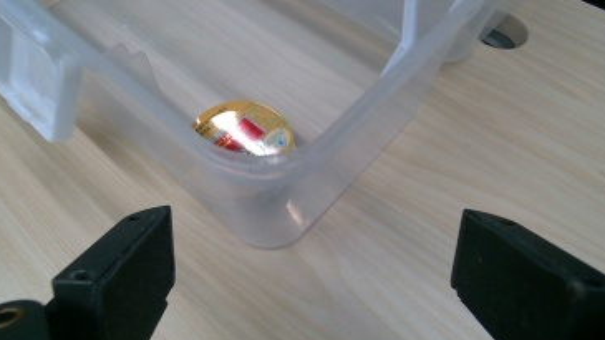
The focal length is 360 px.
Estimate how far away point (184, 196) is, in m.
0.236
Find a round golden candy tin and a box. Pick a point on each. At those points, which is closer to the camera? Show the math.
Round golden candy tin: pixel (242, 126), depth ≈ 23.3 cm
Box: pixel (352, 60), depth ≈ 29.1 cm
Compare the depths: 23.3 < 29.1
Closer: round golden candy tin
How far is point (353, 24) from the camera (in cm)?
31.0
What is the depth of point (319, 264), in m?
0.216
